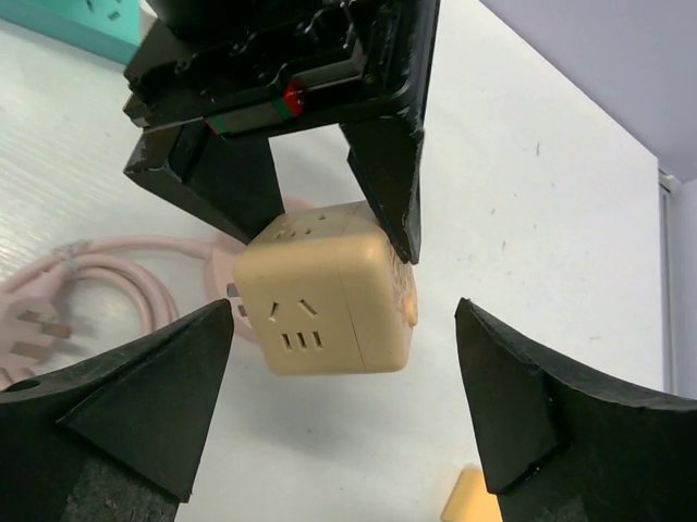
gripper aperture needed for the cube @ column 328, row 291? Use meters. Around 0.071 m
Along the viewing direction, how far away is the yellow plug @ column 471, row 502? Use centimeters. Around 30.4 cm
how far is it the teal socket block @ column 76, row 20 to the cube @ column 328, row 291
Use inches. Around 10.3 in
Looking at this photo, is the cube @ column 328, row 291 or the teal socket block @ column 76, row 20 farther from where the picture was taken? The teal socket block
